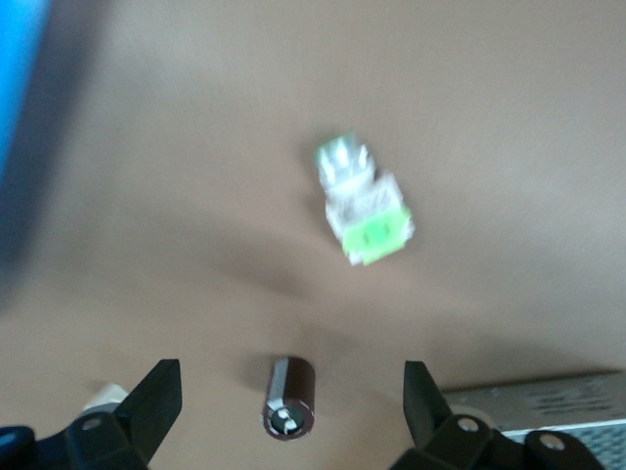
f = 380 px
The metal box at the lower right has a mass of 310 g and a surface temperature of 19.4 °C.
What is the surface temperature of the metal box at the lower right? Its surface temperature is 19.4 °C.
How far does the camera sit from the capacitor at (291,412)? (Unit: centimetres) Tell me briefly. Roughly 20.7 centimetres.
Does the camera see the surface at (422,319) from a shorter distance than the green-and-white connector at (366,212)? nope
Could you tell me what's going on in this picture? A robot gripper is hovering over a plain beige-brown surface with a few small parts scattered on it. A dark cylindrical part and a blurry green and white piece lie in the open, while a metal box and something blue peek in at the edges.
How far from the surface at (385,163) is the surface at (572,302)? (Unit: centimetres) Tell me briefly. Roughly 14.4 centimetres.
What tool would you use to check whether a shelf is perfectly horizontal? A spirit level
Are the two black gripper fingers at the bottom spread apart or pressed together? They are spread apart, with a clear gap between them.
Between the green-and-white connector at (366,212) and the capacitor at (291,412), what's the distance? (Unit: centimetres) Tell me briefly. My estimate is 11.6 centimetres.
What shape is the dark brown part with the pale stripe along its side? It is a short cylinder.
